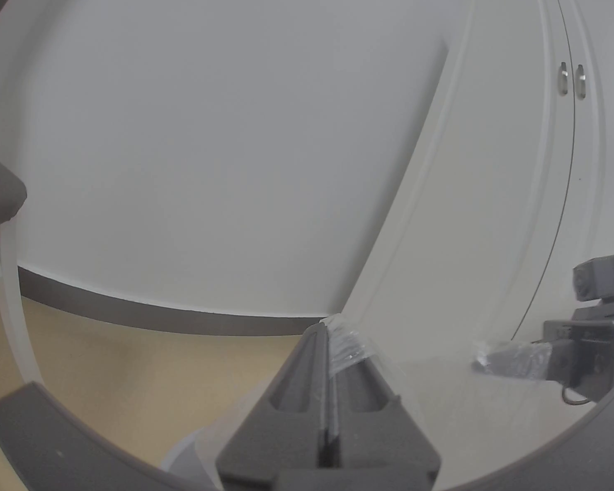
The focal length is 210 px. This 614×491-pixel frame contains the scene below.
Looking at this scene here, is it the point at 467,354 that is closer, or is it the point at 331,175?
the point at 467,354

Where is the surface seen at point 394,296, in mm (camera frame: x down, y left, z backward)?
(126, -209, -488)

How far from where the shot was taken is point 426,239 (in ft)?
1.48

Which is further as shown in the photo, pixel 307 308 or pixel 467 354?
pixel 307 308

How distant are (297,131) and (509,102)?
0.57 meters

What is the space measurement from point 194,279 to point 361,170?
0.64 meters

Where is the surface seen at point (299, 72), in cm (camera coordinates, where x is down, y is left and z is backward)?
(-46.9, 2.8, -47.3)

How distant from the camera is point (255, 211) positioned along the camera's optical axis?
58.6 cm

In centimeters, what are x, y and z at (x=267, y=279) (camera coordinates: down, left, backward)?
(11.0, 12.8, -70.0)

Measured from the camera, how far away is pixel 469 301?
13.88 inches

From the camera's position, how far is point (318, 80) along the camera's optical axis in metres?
0.51

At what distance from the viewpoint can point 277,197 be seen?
60.2 cm

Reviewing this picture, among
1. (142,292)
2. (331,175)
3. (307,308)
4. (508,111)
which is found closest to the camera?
(508,111)

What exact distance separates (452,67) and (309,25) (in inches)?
17.93

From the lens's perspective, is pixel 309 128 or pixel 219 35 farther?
pixel 309 128

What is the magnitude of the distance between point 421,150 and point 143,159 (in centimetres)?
68.8

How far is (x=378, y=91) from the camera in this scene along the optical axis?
0.61 meters

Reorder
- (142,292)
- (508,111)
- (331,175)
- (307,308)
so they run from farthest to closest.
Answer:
(307,308), (331,175), (142,292), (508,111)

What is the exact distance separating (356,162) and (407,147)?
11.92 inches

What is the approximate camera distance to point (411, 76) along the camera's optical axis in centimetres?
64.9

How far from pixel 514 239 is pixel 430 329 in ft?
0.82

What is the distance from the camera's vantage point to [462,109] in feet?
1.33

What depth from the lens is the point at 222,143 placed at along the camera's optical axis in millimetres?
468
